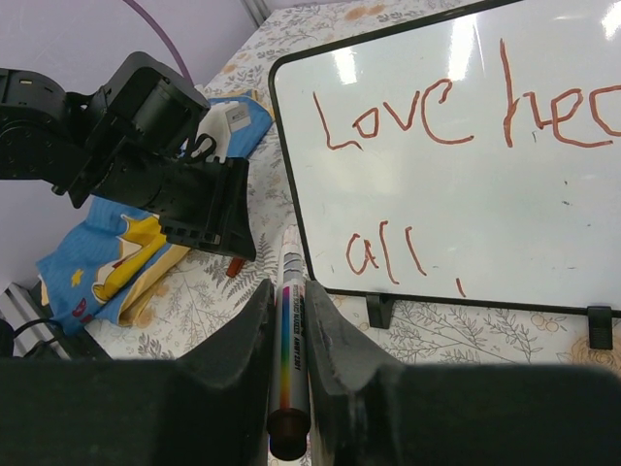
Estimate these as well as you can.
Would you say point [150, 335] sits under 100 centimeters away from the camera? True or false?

true

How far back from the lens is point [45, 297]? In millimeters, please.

621 millimeters

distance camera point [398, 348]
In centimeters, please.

36.1 centimeters

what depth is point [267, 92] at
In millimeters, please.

701 millimeters

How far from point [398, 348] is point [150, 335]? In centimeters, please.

29.6 centimeters

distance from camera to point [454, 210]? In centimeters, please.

30.9 centimeters

